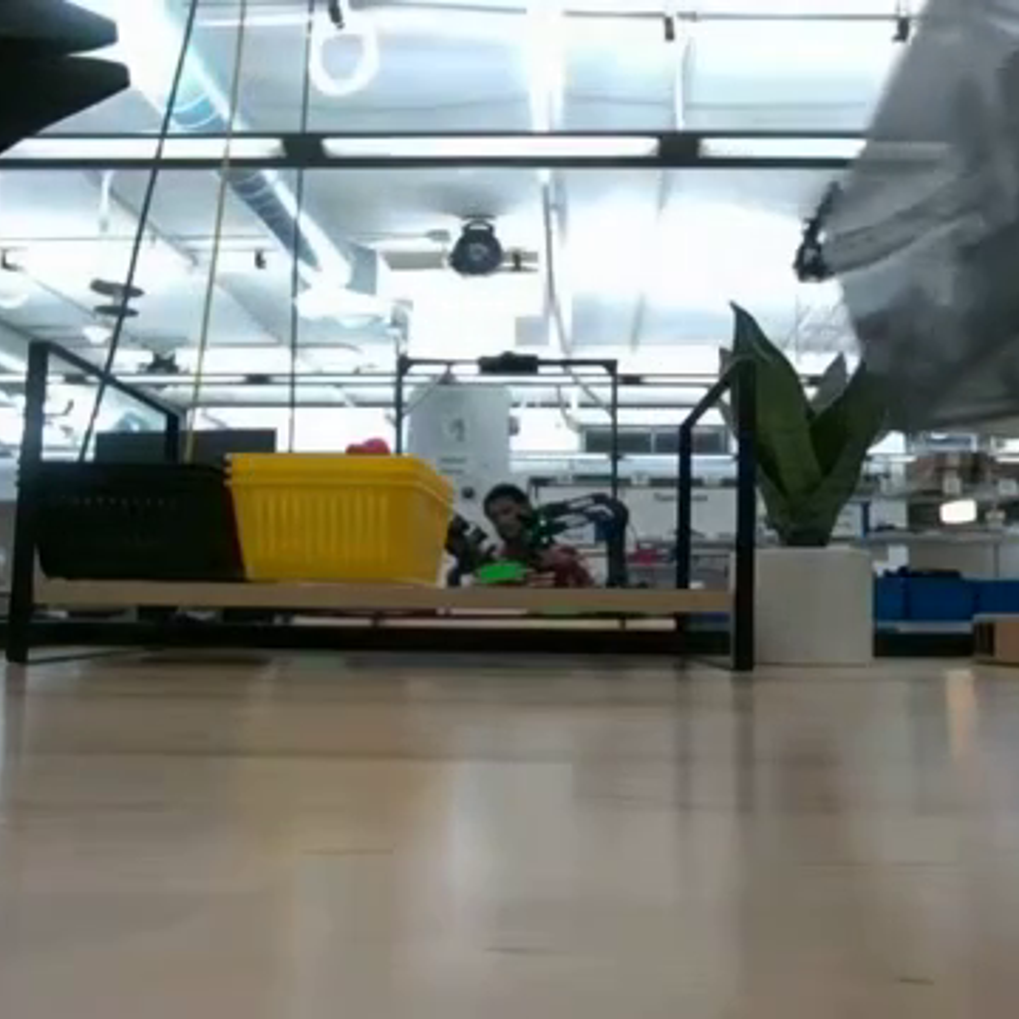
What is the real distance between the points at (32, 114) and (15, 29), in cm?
4.2
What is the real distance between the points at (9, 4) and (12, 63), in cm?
4.4
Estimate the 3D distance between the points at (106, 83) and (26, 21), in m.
0.042
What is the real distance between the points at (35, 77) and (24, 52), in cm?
3.7
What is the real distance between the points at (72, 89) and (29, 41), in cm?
3.7
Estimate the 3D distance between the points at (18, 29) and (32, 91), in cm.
4.1
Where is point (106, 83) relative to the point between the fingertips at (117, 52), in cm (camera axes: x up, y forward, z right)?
-1.0, 0.7, -0.9
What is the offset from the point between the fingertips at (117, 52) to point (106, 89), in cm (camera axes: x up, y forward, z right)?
-1.3, 0.7, -0.8
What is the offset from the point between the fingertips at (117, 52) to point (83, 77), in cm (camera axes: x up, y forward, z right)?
-0.8, 0.6, -1.8
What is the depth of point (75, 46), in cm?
38.1
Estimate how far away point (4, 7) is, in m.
0.366
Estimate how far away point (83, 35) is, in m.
0.379
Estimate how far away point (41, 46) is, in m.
0.372
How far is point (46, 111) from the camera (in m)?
0.402
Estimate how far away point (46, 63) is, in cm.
40.6
